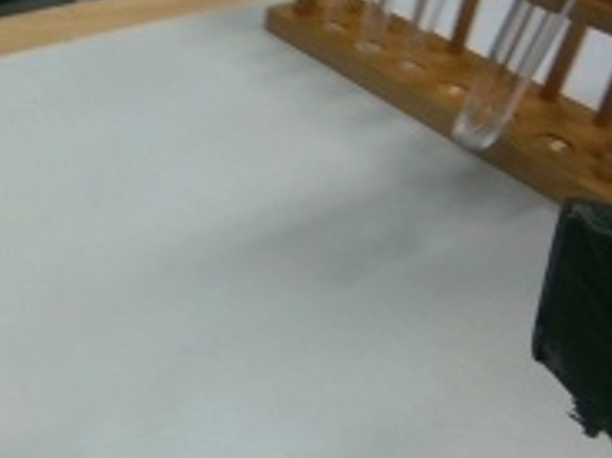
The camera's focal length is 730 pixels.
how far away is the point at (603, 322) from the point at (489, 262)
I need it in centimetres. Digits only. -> 22.7
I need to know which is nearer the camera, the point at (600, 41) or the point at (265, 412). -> point at (265, 412)
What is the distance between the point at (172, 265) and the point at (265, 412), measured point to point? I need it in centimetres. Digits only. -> 7.4
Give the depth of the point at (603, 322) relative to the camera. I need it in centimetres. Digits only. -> 8.9
